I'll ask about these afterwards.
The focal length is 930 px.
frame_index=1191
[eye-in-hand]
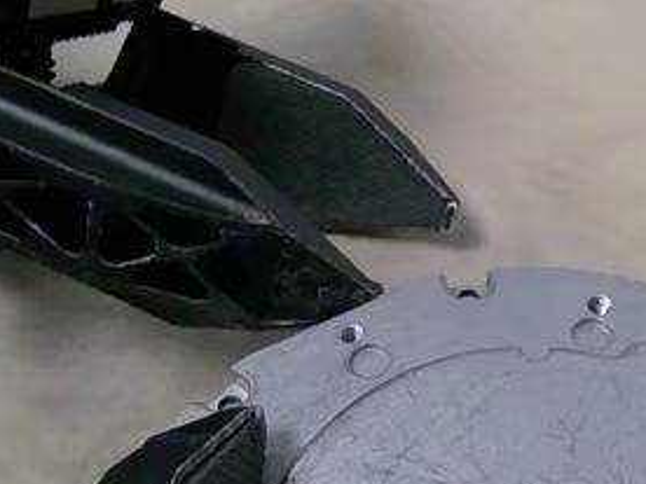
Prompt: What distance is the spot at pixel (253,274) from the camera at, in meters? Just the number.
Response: 0.129

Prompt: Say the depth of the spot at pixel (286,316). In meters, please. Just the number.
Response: 0.132

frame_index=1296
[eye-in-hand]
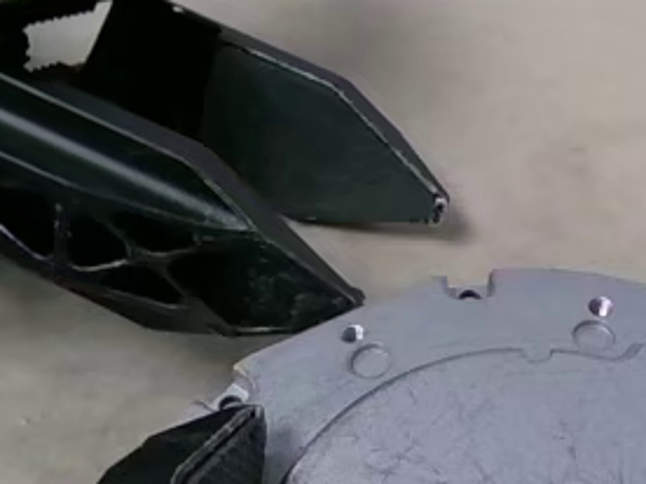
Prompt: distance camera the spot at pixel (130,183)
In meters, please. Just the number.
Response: 0.120

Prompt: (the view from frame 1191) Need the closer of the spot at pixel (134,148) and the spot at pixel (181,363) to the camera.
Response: spot at pixel (134,148)

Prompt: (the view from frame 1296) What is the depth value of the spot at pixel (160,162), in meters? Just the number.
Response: 0.121

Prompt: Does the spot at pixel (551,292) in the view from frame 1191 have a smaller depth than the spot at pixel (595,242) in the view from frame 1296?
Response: yes

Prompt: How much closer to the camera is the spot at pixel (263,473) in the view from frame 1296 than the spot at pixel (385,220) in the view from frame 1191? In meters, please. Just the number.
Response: 0.078

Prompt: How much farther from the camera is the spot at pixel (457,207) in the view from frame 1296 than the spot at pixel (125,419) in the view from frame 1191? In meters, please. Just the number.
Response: 0.027

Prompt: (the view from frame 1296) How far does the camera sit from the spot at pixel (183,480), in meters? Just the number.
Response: 0.079

